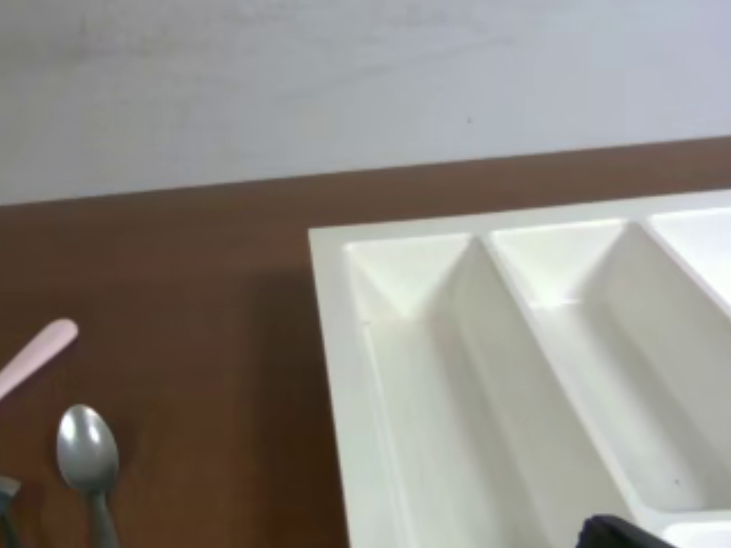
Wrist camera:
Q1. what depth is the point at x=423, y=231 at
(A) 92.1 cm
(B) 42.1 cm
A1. (B) 42.1 cm

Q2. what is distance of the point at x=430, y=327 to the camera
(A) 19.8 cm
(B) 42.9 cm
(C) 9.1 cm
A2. (B) 42.9 cm

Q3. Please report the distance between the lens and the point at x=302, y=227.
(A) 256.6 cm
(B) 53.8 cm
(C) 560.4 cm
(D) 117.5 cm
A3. (B) 53.8 cm

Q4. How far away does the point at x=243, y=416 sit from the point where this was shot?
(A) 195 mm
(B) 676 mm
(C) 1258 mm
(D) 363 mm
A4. (D) 363 mm

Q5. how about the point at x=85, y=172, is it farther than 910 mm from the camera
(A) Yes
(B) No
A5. (B) No

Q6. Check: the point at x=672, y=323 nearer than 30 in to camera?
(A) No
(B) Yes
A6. (B) Yes

